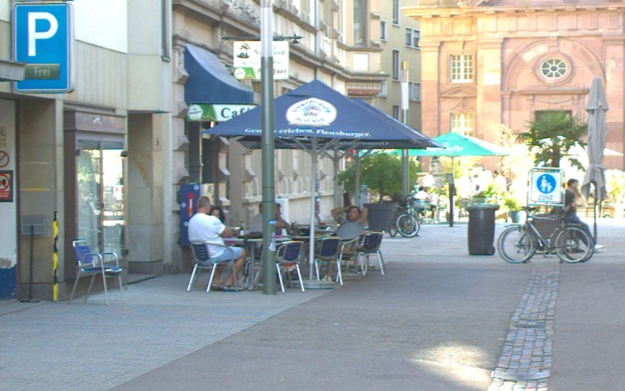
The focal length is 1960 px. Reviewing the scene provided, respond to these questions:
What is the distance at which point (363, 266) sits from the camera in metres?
33.7

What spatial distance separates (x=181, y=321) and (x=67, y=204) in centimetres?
375

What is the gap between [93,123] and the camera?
2518cm

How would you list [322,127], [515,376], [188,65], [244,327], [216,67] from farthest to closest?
[216,67], [188,65], [322,127], [244,327], [515,376]

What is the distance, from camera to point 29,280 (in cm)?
2492

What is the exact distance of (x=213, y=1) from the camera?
3294 centimetres

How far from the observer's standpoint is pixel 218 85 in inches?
1295

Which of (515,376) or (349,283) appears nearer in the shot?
(515,376)

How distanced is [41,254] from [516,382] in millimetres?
9735

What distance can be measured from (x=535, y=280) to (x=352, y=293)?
16.8 feet

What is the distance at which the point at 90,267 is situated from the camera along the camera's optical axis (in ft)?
82.7

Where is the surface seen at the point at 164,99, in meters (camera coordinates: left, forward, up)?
(2.19, 29.12, 1.42)

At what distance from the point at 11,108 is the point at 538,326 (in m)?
7.54

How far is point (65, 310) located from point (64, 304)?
820 millimetres

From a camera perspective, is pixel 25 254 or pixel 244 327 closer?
pixel 244 327

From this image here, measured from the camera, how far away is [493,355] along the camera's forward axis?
18.3 metres

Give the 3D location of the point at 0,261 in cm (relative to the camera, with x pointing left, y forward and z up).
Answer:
(397, 2497, -83)

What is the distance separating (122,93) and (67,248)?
3422mm

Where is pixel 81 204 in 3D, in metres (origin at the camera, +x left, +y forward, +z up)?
(2.96, 25.12, -0.12)

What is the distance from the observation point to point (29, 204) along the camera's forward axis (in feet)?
81.7

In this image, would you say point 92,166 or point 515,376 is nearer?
point 515,376

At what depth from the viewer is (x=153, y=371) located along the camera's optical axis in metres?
16.2

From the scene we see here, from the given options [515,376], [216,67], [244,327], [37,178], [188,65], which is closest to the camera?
[515,376]
